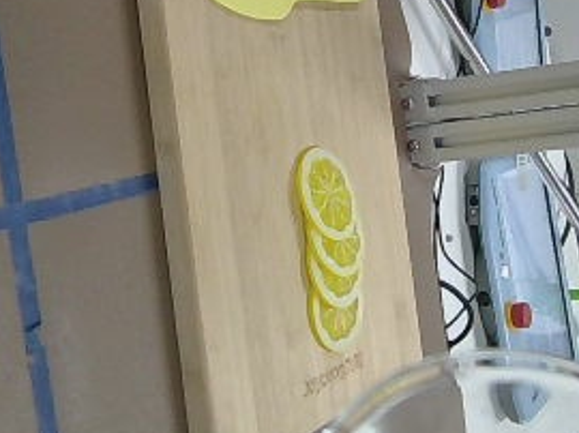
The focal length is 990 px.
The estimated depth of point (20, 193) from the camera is 0.452 m.
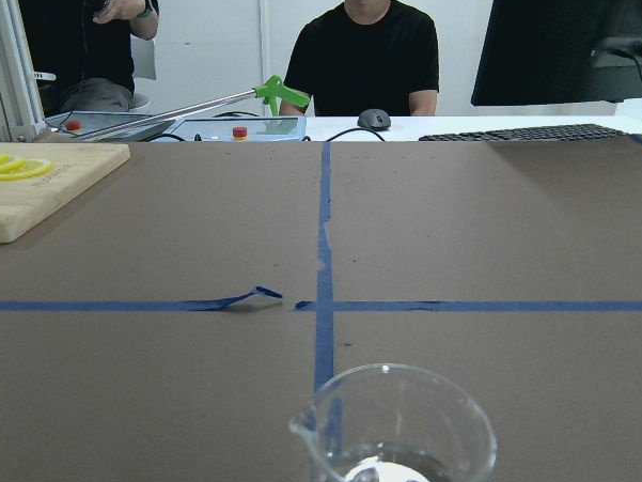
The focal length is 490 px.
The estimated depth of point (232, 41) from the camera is 2.371 m.
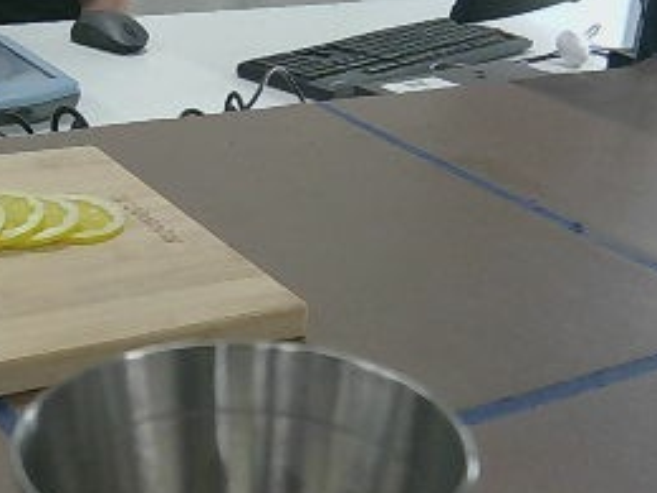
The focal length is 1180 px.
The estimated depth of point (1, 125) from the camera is 1.089 m.
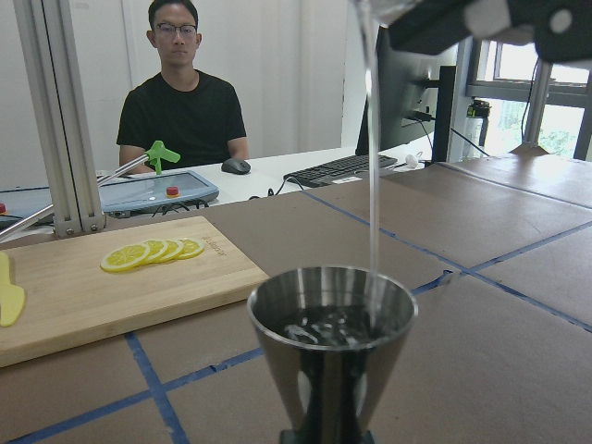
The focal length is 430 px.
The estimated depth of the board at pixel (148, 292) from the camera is 0.457 m.
